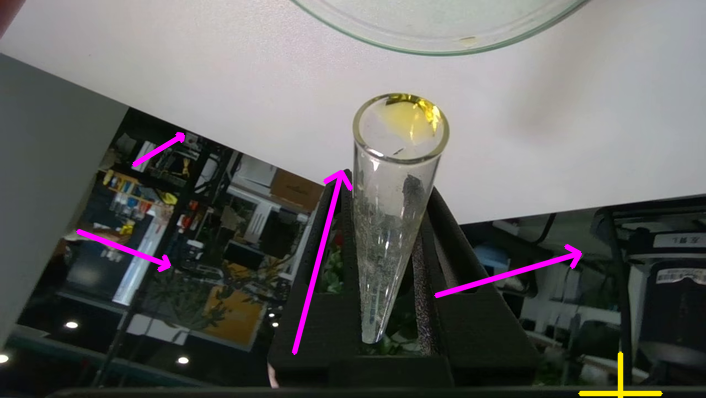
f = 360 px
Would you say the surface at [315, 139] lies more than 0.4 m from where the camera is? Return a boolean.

false

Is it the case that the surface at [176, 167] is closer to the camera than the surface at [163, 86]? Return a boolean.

false

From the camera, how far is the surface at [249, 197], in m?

2.73 m

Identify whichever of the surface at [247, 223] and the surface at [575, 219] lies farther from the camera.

the surface at [247, 223]

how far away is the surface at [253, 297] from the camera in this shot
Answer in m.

3.18 m

